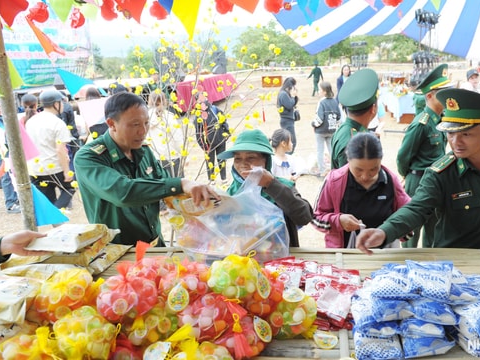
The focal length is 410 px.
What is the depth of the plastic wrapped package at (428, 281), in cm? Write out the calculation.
Opposite edges: (407, 276), (451, 276)
Physical size ≈ 12.5 cm
Size in the image = 451 − 407 = 44 px
Depth = focal length × physical size ÷ size in the image = 410 × 12.5 ÷ 44 = 116.5 cm
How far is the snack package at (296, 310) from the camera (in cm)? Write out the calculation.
Opposite edges: (292, 287), (292, 338)
Physical size ≈ 14.7 cm
Size in the image = 338 − 287 = 51 px
Depth = focal length × physical size ÷ size in the image = 410 × 14.7 ÷ 51 = 118.2 cm
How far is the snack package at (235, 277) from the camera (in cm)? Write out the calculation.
Opposite edges: (206, 281), (270, 281)
Physical size ≈ 17.9 cm
Size in the image = 270 − 206 = 64 px
Depth = focal length × physical size ÷ size in the image = 410 × 17.9 ÷ 64 = 114.7 cm
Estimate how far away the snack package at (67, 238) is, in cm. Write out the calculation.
Opposite edges: (26, 248), (107, 228)
Physical size ≈ 30.6 cm
Size in the image = √((107 − 26)² + (248 − 228)²) = 83 px
Depth = focal length × physical size ÷ size in the image = 410 × 30.6 ÷ 83 = 151.2 cm
